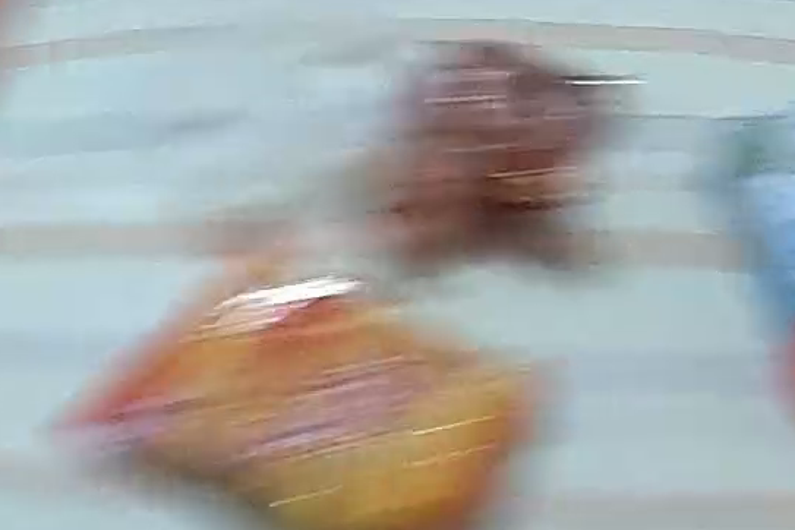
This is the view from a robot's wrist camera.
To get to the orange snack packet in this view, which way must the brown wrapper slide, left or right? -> Left.
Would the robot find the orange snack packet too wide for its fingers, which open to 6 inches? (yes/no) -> No.
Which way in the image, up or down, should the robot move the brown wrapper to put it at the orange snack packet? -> Down.
